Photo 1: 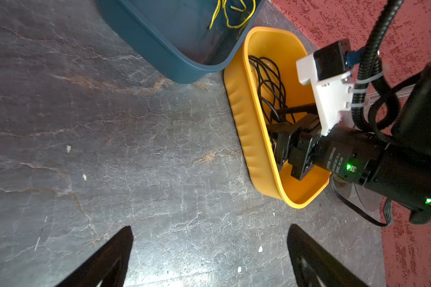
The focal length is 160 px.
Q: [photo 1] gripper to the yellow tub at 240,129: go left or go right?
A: right
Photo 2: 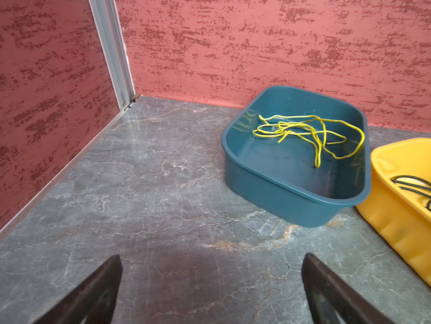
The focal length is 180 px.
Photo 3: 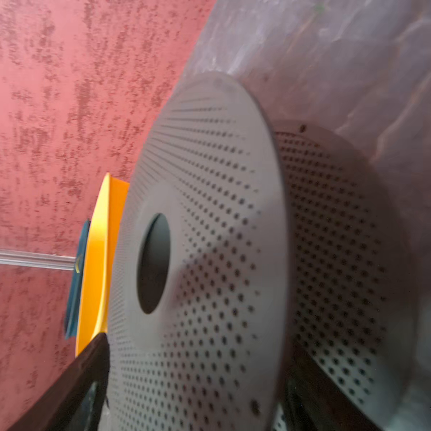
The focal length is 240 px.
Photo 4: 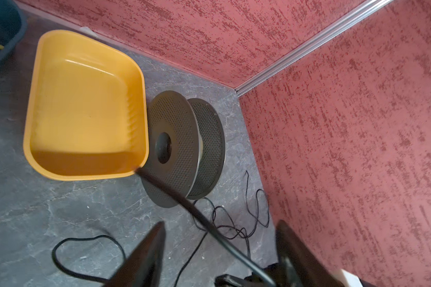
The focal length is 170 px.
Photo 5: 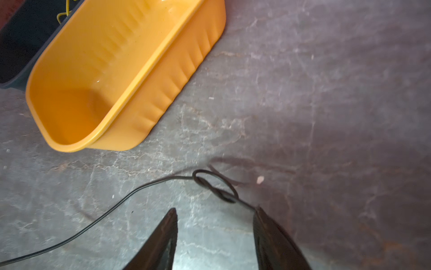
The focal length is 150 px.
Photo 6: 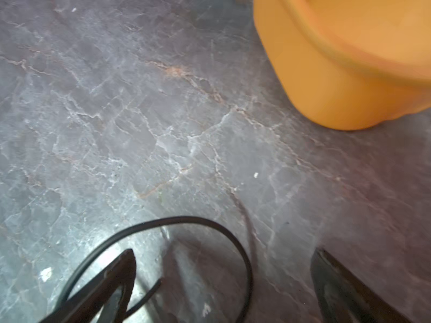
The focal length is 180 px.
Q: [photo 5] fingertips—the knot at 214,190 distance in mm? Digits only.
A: 56
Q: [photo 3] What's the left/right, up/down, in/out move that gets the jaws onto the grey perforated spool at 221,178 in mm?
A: right: 13, then up: 56, then forward: 23
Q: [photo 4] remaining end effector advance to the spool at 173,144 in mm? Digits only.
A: 202
